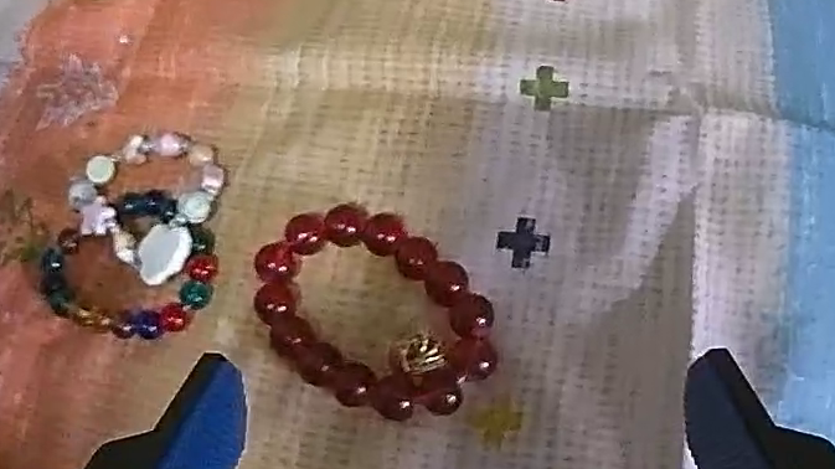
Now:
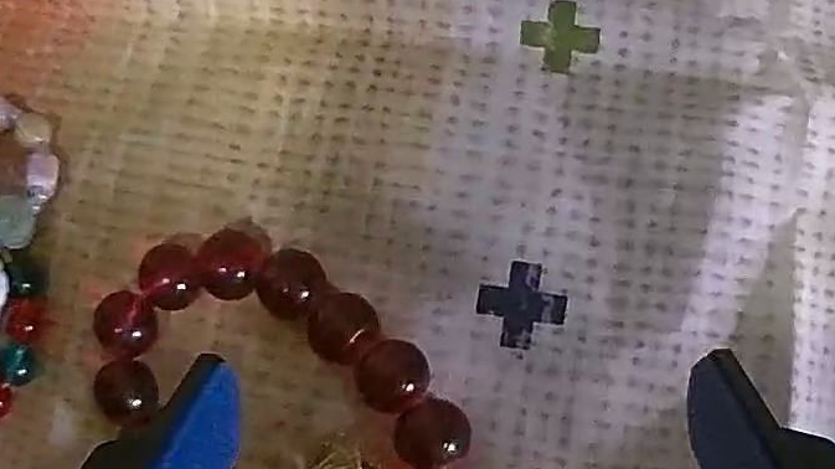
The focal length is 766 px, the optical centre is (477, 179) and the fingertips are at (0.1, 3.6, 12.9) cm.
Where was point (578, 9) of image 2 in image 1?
[555, 71]
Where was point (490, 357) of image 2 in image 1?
[505, 273]
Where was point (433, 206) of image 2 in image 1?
[469, 188]
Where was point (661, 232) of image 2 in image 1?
[608, 198]
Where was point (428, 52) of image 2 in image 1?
[463, 101]
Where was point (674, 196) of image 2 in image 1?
[615, 177]
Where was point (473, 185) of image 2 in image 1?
[493, 175]
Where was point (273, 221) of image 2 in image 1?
[369, 202]
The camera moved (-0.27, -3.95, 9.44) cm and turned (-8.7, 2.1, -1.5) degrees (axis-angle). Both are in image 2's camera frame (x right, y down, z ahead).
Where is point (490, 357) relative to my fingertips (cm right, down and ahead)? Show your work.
In image 1: (505, 273)
Lens distortion: small
With the camera's turn undone = (505, 273) rotated by (8.7, -2.1, 1.5) degrees = (476, 157)
Disparity in y = 157 − 357 = -200 px
Pixels from centre = 157 − 179 = -22 px
Depth = (focal length × move down − pixels from centre × move ahead) / disparity = (766 × (-3.95) − (-22) × 9.44) / (-200) = (-3025.7 − (-207.68)) / (-200) = -2818.02 / (-200) = 14.1 cm
Right of the camera = (x − centre x) × depth / focal length = (490 − 477) × 14.1 / 766 = 0.2 cm
Down from the camera = (y − centre y) × depth / focal length = (357 − 179) × 14.1 / 766 = 3.3 cm
From the fingertips = (right, down, depth) − fingertips = (0.2, 3.3, 14.1) − (0.1, 3.6, 12.9) = (0.1, -0.3, 1.2) cm
Would closing now pinch that exact spot? maybe
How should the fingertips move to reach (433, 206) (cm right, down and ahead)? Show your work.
In image 1: (469, 188)
Lens distortion: small
With the camera's turn undone = (469, 188) rotated by (8.7, -2.1, 1.5) degrees = (442, 70)
Disparity in y = 70 − 206 = -136 px
Pixels from centre = 70 − 179 = -109 px
Depth = (focal length × move down − pixels from centre × move ahead) / disparity = (766 × (-3.95) − (-109) × 9.44) / (-136) = (-3025.7 − (-1028.96)) / (-136) = -1996.74 / (-136) = 14.7 cm
Right of the camera = (x − centre x) × depth / focal length = (433 − 477) × 14.7 / 766 = -0.8 cm
Down from the camera = (y − centre y) × depth / focal length = (206 − 179) × 14.7 / 766 = 0.5 cm
From the fingertips = (right, down, depth) − fingertips = (-0.8, 0.5, 14.7) − (0.1, 3.6, 12.9) = (-0.9, -3.1, 1.8) cm
Would closing now pinch that exact spot? no
